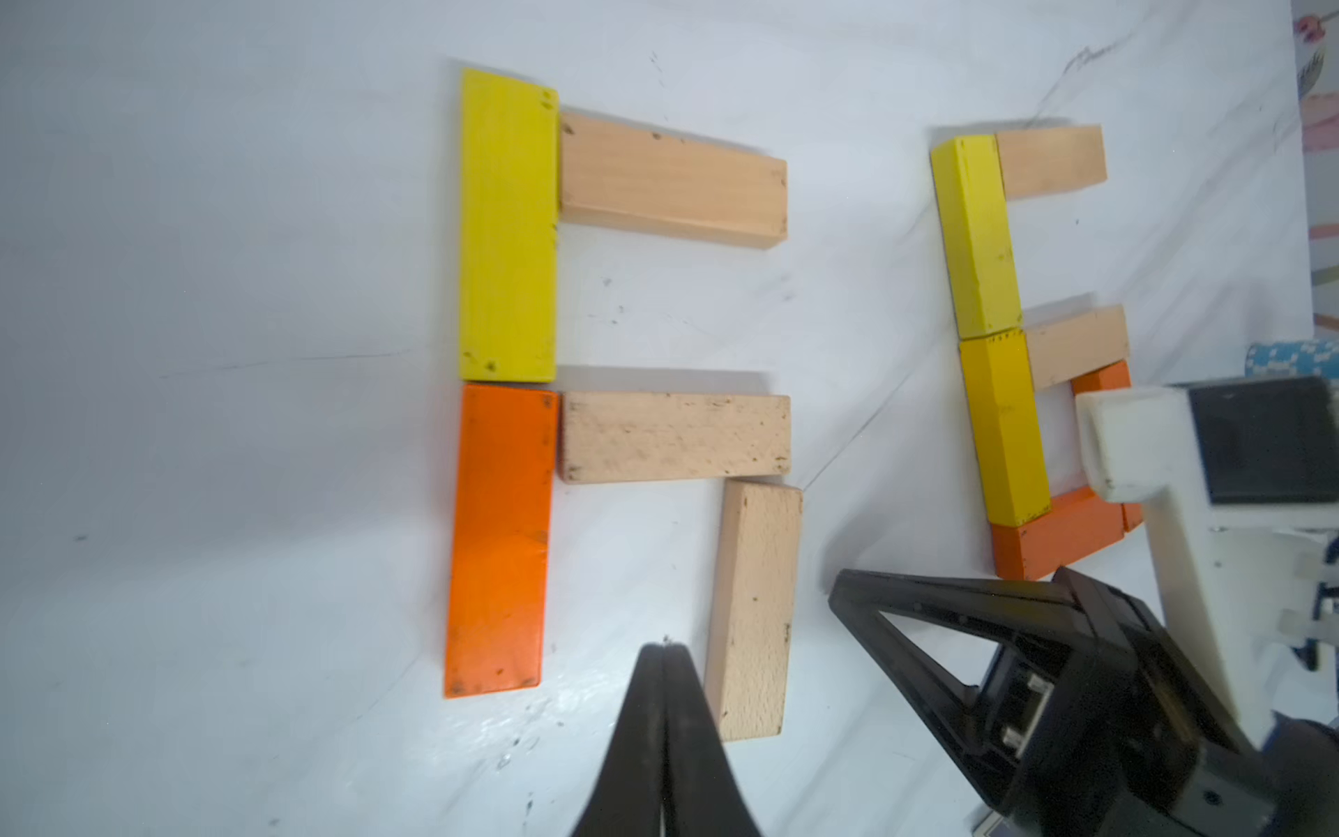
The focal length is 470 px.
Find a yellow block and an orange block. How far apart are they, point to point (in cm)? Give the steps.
Yellow block: pixel (508, 224), depth: about 14.5 cm
Orange block: pixel (501, 540), depth: about 14.6 cm
Offset in the image plane: about 9.1 cm
Depth offset = 14.6 - 14.5 = 0.1 cm
Straight-line distance = sqrt(offset in the image plane^2 + depth offset^2) = sqrt(9.1^2 + 0.1^2) = 9.1 cm
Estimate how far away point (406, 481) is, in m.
0.148
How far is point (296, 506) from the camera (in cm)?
13.8
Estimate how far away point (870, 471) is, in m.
0.216
